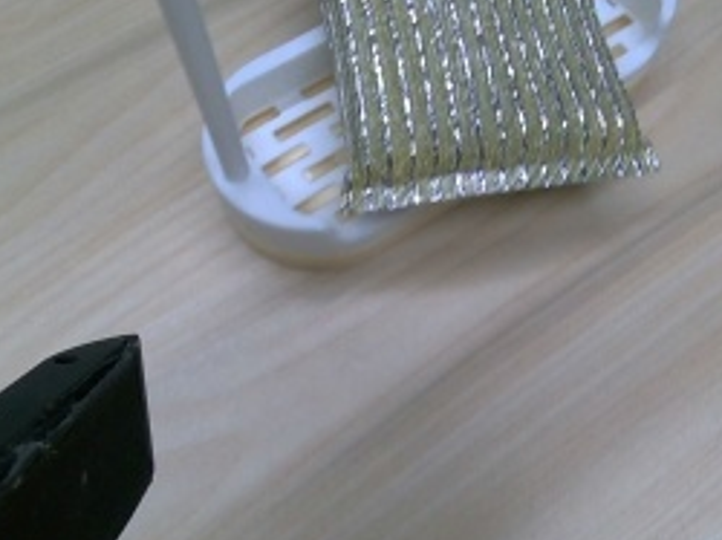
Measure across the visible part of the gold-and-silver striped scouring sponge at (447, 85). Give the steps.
Actual size ~ 8.3 cm
Edges: (341, 97), (613, 67)
Size in the image = sqrt((613 - 341)**2 + (97 - 67)**2) = 274 px
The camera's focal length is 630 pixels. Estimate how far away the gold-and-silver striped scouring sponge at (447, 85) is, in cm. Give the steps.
Distance from the camera = focal length * actual size / size in the image = 630 * 8.3 / 274 = 19.1 cm
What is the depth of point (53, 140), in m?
0.214
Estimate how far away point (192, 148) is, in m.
0.214
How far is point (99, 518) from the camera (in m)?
0.076
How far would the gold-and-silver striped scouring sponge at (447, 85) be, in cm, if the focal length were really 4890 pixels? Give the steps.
Distance from the camera = focal length * actual size / size in the image = 4890 * 8.3 / 274 = 148.1 cm
